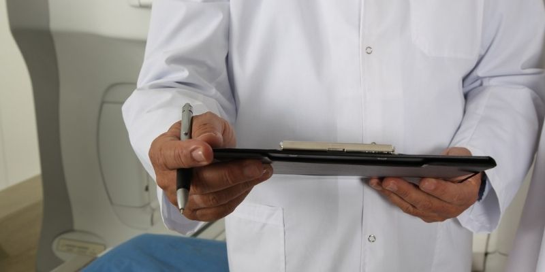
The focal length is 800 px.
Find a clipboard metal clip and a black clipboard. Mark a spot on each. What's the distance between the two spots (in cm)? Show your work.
Clipboard metal clip: pixel (337, 146), depth ≈ 90.6 cm
Black clipboard: pixel (359, 162), depth ≈ 87.0 cm
Offset in the image plane ≈ 2.7 cm
Depth offset = 90.6 - 87.0 = 3.6 cm
Total distance = sqrt(offset in the image plane^2 + depth offset^2) = sqrt(2.7^2 + 3.6^2) = 4.5 cm
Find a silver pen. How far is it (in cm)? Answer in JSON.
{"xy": [184, 172], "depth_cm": 86.4}
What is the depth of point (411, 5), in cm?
115.1
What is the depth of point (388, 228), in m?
1.135
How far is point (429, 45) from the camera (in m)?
1.144
